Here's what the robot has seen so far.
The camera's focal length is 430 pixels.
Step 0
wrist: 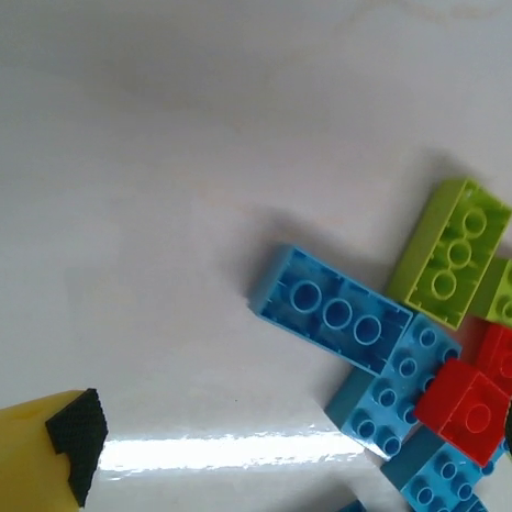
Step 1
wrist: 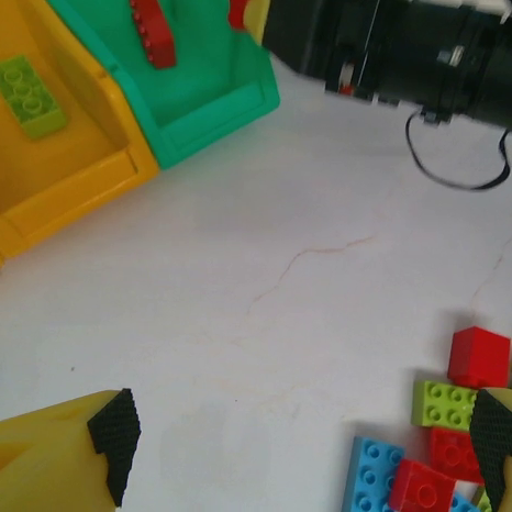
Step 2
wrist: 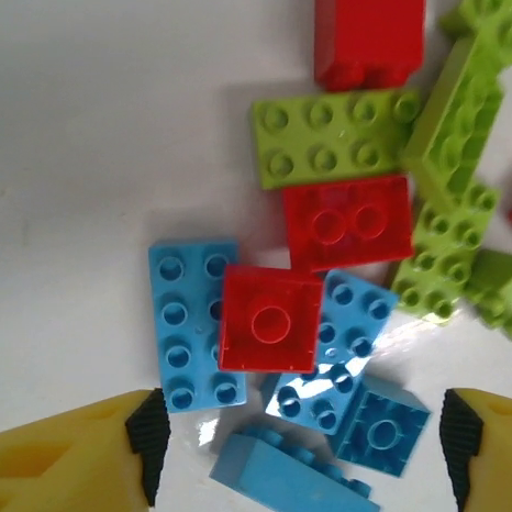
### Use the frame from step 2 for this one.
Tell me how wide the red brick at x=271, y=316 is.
Roughly 1.3 inches.

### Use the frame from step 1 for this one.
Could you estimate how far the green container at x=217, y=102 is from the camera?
Roughly 13.3 inches.

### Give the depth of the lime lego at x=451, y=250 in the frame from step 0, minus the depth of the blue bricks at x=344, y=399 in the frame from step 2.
1.1 inches.

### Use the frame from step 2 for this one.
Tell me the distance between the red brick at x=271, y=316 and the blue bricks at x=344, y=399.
Roughly 2.2 inches.

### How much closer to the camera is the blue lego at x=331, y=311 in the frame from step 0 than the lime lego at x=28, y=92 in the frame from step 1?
6.0 inches.

